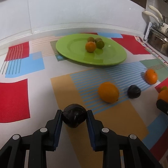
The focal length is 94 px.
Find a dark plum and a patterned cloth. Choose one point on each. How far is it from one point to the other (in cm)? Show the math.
Dark plum: at (74, 117), depth ≈ 10.1 cm
Patterned cloth: at (9, 99), depth ≈ 14.9 cm
Gap in the image plane ≈ 12.5 cm
Depth gap = 14.9 - 10.1 = 4.8 cm
Distance = sqrt(gap in the image plane^2 + depth gap^2) = sqrt(12.5^2 + 4.8^2) = 13.4 cm
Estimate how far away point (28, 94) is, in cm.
16.3
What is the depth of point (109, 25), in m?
0.371
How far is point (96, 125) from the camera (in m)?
0.083
